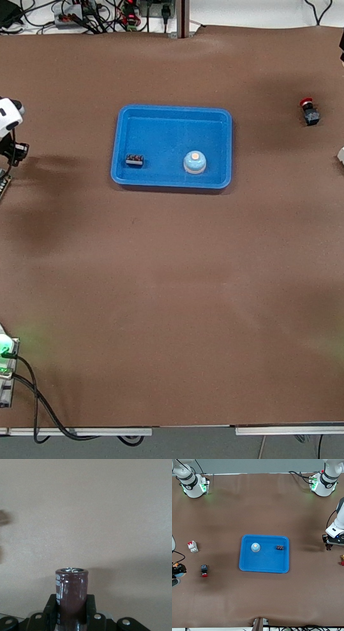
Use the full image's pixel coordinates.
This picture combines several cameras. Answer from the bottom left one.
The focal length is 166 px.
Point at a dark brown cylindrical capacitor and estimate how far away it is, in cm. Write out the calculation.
Pixel: (71, 593)
Endpoints: (58, 605), (86, 605)
Apparent span = 86 - 58 = 28 px
Physical span ~ 2.4 cm
Depth = focal length * physical span / apparent span = 166 * 2.4 / 28 = 14.2 cm
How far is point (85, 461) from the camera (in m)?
0.217
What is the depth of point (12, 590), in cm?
21.5
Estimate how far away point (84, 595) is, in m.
0.142
